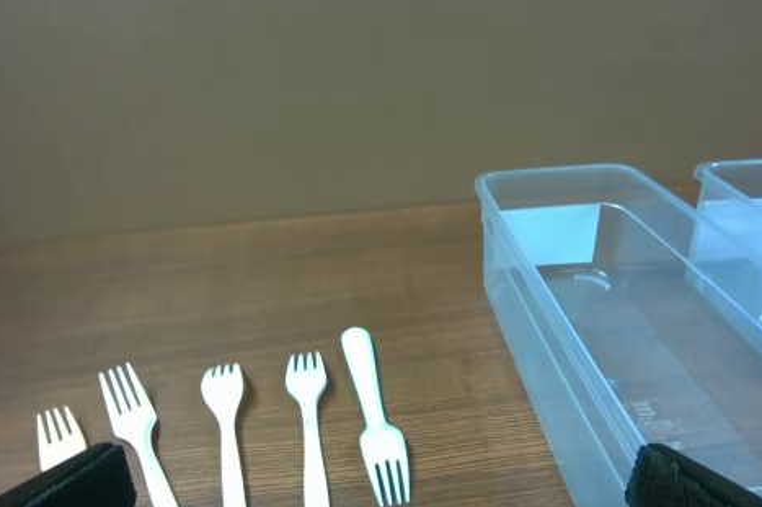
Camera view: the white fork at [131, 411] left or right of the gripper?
left

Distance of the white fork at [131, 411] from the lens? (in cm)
approximately 36 cm

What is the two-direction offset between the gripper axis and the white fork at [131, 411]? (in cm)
left 17 cm, down 16 cm

